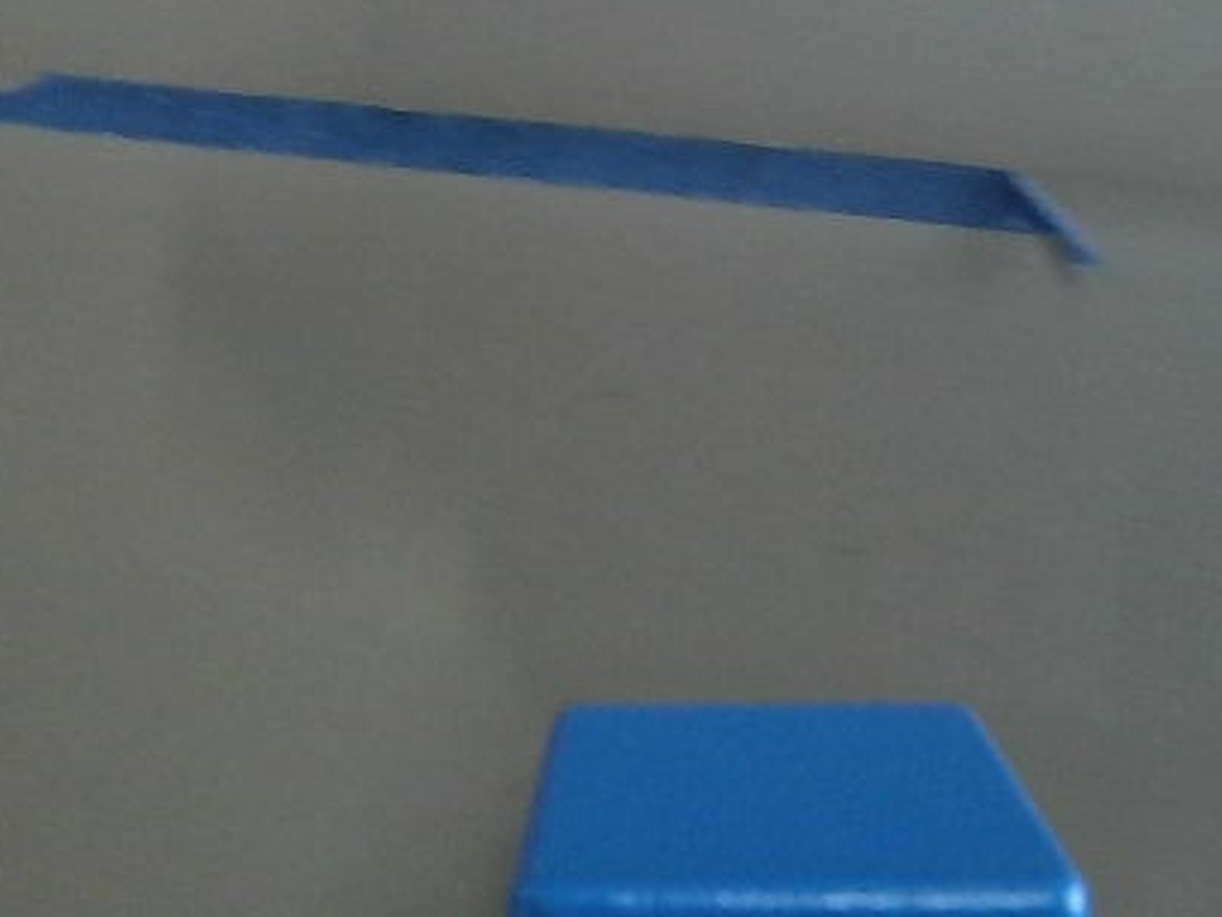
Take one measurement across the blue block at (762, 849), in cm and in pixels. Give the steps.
Actual size ≈ 5.4 cm
Edges: (525, 849), (1058, 849)
Size in pixels = 1058 - 525 = 533 px
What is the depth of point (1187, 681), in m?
0.214
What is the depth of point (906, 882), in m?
0.131
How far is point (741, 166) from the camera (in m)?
0.226
